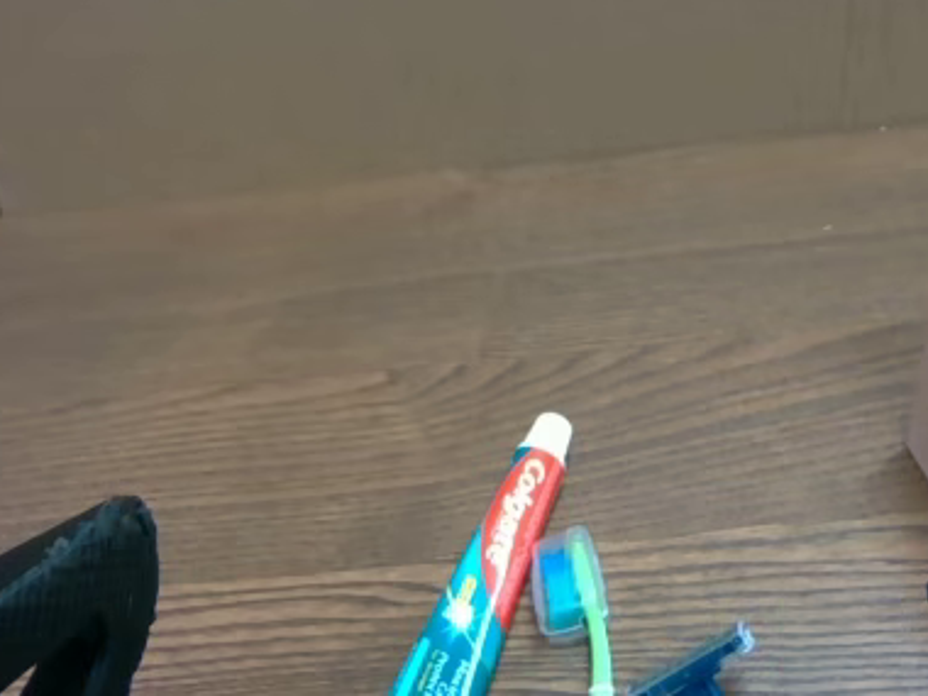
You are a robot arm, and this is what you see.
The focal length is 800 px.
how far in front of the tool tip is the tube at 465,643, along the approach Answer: The tube at 465,643: 10.1 cm.
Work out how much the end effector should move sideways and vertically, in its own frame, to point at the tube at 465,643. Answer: Go 2.7 cm to the left and 14.8 cm down.
